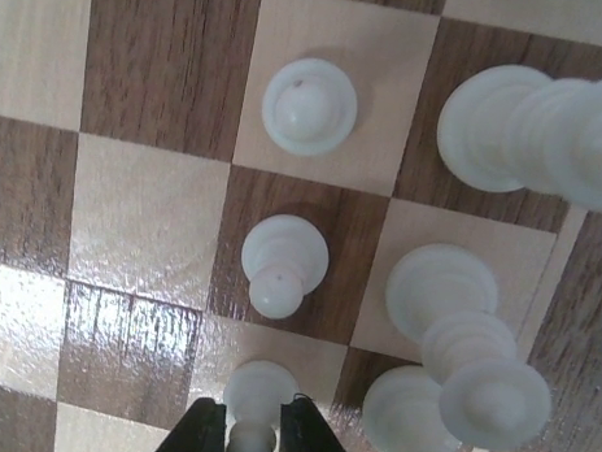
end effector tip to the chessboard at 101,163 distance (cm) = 6
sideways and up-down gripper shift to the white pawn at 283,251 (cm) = right 0, up 3
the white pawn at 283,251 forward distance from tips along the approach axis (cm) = 1
